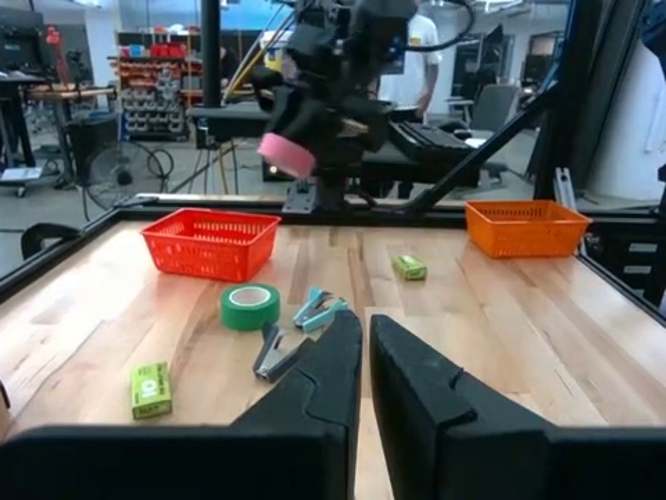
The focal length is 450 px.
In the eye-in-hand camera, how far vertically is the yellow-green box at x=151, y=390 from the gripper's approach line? That's 159 mm down, gripper frame.
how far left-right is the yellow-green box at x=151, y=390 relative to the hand It comes to 142 mm to the left.
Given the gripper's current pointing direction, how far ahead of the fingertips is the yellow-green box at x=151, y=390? 188 mm ahead.
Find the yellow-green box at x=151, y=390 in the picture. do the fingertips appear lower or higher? The fingertips are higher in the picture.
